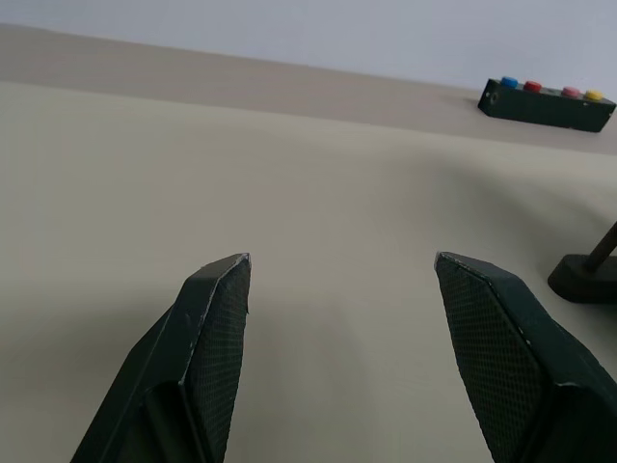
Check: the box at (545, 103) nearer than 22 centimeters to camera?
No.
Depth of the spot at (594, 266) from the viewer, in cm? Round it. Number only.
22
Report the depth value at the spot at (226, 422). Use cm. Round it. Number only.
8
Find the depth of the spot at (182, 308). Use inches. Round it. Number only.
3
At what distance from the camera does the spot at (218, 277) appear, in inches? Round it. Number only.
3
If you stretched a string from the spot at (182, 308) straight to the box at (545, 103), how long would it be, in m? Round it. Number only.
0.59
